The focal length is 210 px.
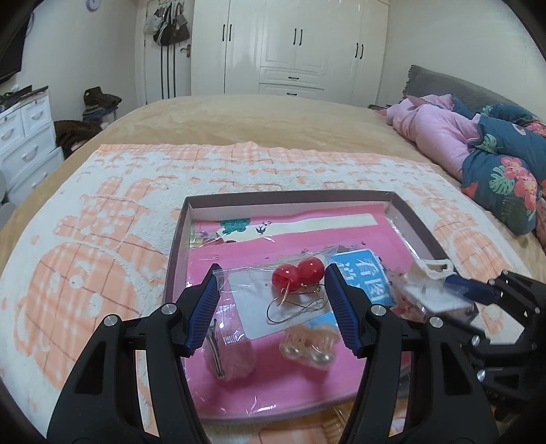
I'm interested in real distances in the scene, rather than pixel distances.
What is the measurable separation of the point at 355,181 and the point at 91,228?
1.462ft

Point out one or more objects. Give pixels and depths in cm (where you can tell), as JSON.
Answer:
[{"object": "pink pom-pom clip", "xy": [228, 355], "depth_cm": 11.9}, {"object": "orange-and-white blanket", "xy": [85, 239]}, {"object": "brown box", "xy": [259, 197], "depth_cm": 25.5}, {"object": "pearl hair tie", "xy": [307, 348]}]

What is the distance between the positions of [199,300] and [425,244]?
28.0cm

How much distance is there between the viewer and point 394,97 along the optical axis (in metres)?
1.94

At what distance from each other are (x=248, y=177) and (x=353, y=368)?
0.31 meters

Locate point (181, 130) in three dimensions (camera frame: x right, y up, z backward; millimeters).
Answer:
(-276, 263, -554)

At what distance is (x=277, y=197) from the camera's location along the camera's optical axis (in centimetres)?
26.1

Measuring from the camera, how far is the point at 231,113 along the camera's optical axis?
753 millimetres

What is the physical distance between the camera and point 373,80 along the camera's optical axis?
2093 millimetres

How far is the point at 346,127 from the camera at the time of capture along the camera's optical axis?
76.0 centimetres

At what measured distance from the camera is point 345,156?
0.48 meters

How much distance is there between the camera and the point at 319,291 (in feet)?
0.39

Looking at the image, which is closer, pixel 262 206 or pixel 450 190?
pixel 262 206

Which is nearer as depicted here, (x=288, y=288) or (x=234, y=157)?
(x=288, y=288)

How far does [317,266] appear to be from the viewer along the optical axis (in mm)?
118

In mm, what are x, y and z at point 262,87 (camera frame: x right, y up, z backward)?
(-113, 1505, -2113)

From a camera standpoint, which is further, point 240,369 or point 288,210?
point 288,210

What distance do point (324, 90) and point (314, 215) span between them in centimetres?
252.8
